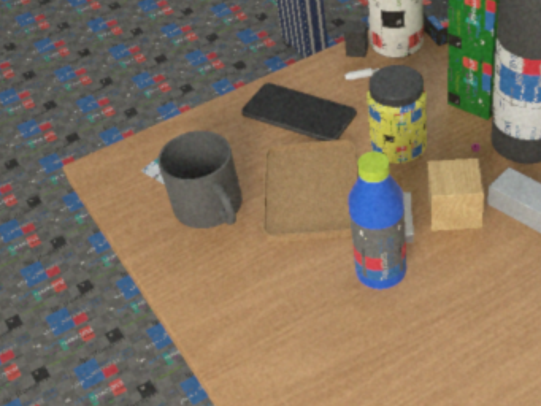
What's the distance to the phone near (299,111) from the camera position? Answer in centimeters. No need to be exact.
Answer: 116cm
Measured from the camera, is the bottle near (378,224) farther than the surface at (222,72)?
Answer: nope
is the surface at (181,219) more distant from the lens than the surface at (360,172)
Answer: yep
Farther one, the surface at (130,297) or the surface at (184,135)?
Answer: the surface at (130,297)
How far is the tray near (308,191) away from the phone near (299,111)? Answer in centimeters. No need to be exact.
Answer: 14cm
the depth at the tray near (308,191)? Answer in centimeters. No need to be exact.
Answer: 107cm
